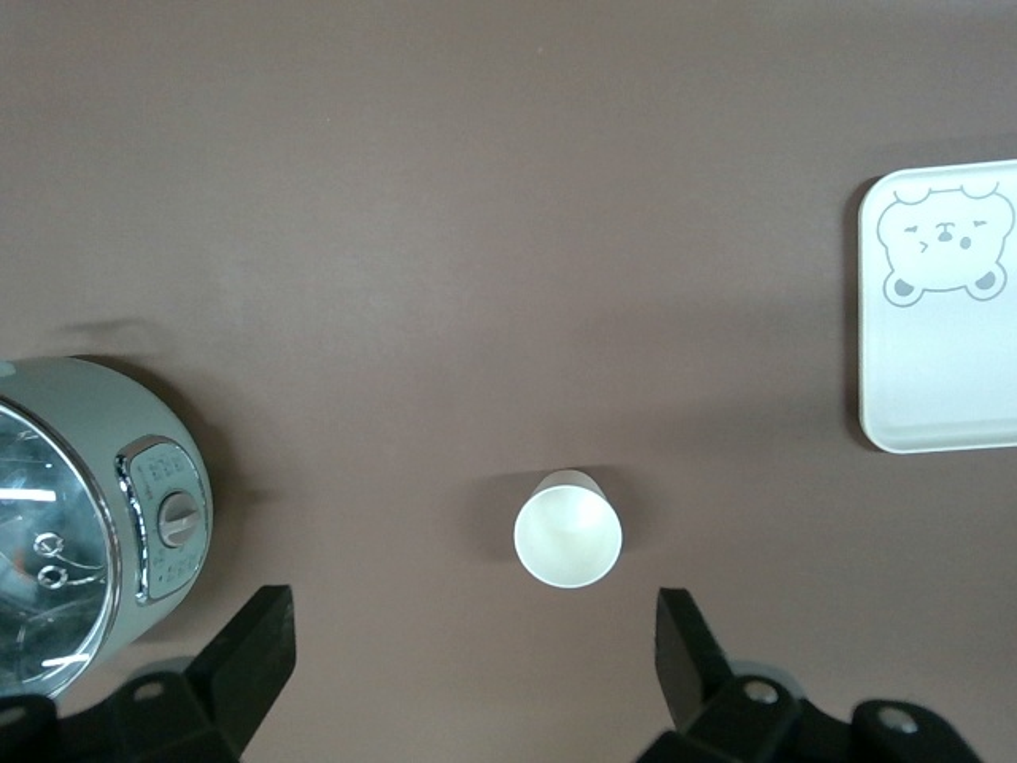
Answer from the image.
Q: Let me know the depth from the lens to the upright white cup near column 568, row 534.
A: The upright white cup near column 568, row 534 sits about 46.8 cm away.
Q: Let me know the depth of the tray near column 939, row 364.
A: The tray near column 939, row 364 sits about 48.8 cm away.
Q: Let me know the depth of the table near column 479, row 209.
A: The table near column 479, row 209 sits about 49.4 cm away.
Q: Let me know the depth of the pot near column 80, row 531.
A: The pot near column 80, row 531 sits about 45.8 cm away.
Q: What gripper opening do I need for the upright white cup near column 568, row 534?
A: Around 7.7 cm across.
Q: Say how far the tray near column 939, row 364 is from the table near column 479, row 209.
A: I get 38.9 cm.
